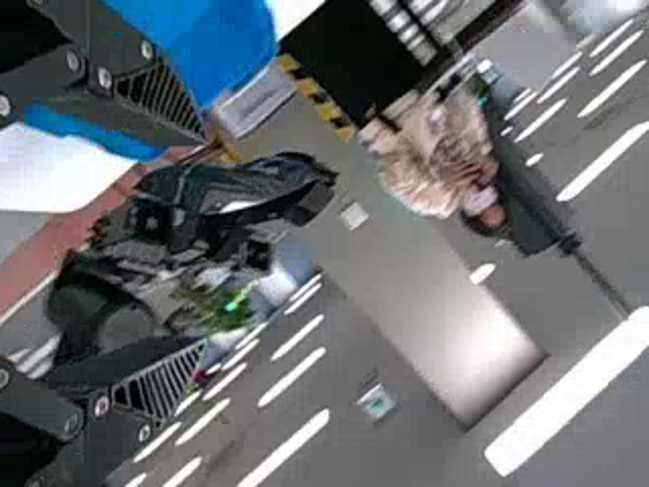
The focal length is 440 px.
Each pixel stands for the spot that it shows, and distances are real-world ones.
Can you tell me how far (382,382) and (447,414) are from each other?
949 millimetres

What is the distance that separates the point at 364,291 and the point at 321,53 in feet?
4.505

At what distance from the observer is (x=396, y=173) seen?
1.694m

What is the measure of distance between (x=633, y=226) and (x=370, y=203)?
83.96 inches

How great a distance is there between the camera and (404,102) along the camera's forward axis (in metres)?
1.648

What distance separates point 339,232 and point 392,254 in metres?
0.340

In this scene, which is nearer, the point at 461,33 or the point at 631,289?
the point at 461,33

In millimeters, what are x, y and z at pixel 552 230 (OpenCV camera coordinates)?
(1043, -60, 1926)

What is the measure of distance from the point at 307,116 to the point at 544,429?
2143 mm

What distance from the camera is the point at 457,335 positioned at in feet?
8.513

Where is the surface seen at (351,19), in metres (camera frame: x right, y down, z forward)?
(0.107, -0.857, 1.662)

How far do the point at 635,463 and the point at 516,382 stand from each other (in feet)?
2.877

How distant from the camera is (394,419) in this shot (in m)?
3.294

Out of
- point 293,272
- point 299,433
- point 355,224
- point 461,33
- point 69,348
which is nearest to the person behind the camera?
point 69,348

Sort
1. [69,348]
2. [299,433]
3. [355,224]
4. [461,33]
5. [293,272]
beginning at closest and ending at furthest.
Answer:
[69,348], [461,33], [355,224], [299,433], [293,272]

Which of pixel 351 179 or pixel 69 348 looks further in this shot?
pixel 351 179

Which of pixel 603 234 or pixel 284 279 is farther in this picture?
pixel 284 279

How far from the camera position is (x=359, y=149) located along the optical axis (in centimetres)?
260.1

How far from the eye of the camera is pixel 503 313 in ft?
8.534

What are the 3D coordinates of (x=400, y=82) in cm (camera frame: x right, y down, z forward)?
(29.2, -61.4, 164.8)

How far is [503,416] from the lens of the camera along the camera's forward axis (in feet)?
8.248

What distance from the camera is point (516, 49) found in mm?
1305

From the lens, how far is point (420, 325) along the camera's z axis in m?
2.593
